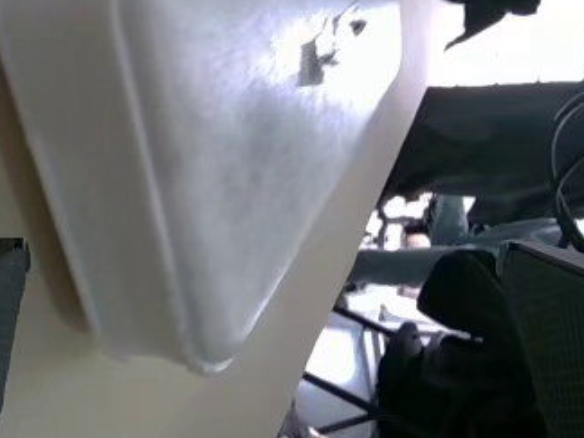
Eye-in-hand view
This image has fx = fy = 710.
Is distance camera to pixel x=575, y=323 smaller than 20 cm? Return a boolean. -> True
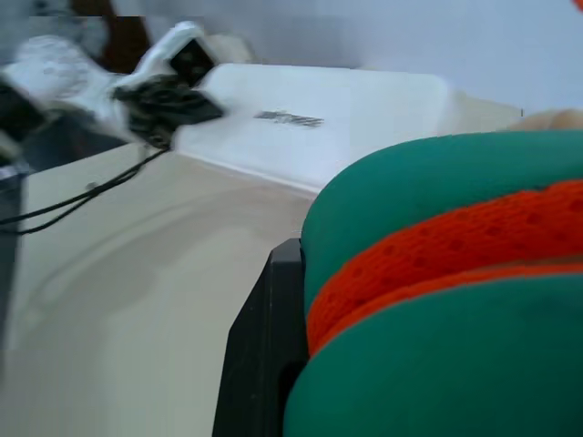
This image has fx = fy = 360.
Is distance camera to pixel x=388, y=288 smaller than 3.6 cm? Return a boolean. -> False
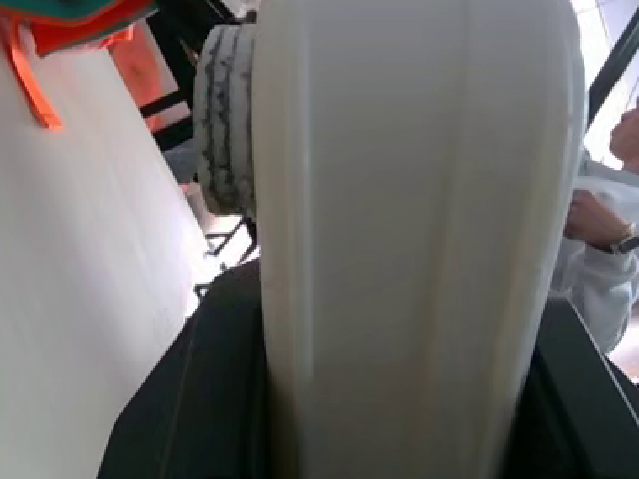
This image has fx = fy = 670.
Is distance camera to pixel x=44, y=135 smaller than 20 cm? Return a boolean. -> False
